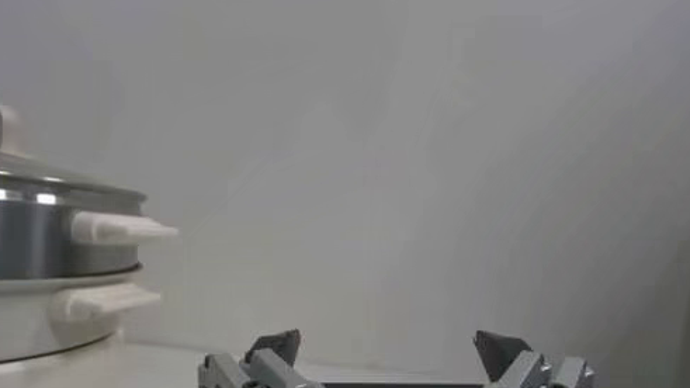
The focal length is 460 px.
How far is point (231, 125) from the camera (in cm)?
70.1
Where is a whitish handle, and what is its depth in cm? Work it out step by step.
Position in the image: (99, 301)
Endpoints: (51, 307), (160, 296)
Span in pixels = sqrt((160 - 51)**2 + (307 - 296)**2) = 110 px
Physical span ~ 8.8 cm
Distance = focal length * physical span / span in pixels = 460 * 8.8 / 110 = 36.8 cm
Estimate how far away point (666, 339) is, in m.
0.719
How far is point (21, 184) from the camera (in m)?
0.317
